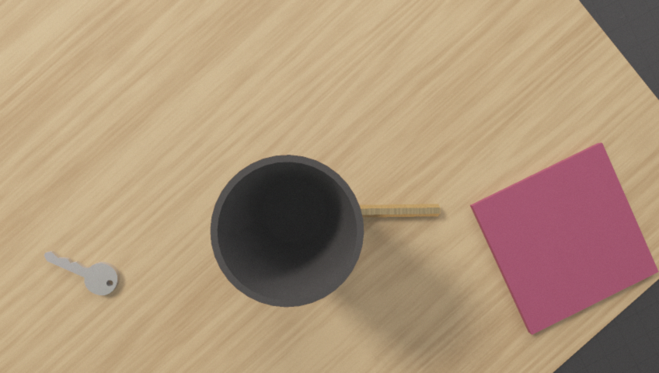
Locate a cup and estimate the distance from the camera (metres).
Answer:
(287, 231), 0.276 metres

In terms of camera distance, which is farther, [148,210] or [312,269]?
[148,210]

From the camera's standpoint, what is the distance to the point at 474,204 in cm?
28.0

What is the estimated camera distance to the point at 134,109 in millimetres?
272

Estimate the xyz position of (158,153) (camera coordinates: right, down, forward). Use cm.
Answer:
(-10.6, -2.0, 27.4)

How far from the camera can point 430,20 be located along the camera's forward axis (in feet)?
0.914

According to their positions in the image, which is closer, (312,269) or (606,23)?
(312,269)

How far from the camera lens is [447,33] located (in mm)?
279

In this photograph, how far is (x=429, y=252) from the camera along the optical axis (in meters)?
0.285

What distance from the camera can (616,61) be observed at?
28.5 cm

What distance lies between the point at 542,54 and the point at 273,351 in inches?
10.10

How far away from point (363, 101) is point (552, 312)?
0.183 metres

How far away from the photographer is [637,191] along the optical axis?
0.290 m

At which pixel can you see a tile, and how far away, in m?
[564, 238], 0.284 m

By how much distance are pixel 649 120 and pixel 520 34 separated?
10.2 cm

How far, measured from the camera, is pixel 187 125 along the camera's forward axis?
0.274m

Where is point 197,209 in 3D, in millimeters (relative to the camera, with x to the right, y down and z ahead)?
(-83, 14, 277)

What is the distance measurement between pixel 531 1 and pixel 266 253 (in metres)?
0.228

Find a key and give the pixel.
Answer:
[90,274]
